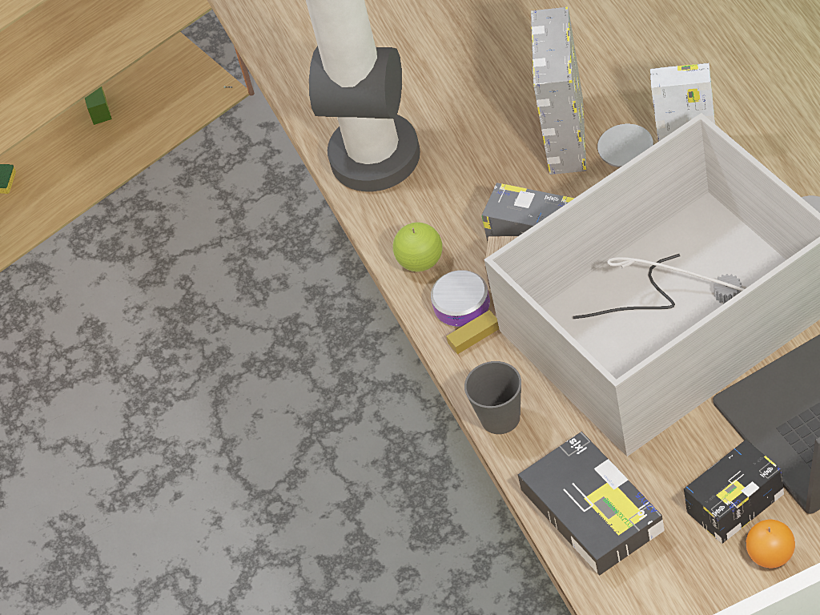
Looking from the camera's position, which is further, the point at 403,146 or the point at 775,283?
the point at 403,146

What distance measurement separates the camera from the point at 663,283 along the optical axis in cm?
388.9

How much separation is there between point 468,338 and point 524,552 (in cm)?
95.8

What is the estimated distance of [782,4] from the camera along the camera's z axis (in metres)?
4.194

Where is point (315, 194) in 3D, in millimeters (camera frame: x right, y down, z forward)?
(-190, -227, 5324)

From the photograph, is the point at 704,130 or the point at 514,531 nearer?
the point at 704,130

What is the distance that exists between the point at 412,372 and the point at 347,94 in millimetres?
1161

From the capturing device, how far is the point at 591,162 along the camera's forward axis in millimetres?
4056

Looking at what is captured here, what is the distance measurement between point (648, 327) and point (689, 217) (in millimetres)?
212

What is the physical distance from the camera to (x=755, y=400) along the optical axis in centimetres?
372.5

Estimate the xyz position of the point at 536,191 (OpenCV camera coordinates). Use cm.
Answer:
(18.9, -17.3, 394.1)

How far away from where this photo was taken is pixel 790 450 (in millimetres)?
3665

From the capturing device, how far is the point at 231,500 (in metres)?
4.899

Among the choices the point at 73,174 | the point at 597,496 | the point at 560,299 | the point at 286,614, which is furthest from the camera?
the point at 73,174

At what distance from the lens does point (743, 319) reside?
3680mm

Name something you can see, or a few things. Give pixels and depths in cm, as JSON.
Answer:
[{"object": "gear", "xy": [726, 291], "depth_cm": 383.5}]

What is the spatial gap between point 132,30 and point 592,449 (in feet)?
6.401

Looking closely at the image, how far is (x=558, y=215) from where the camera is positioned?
12.410 ft
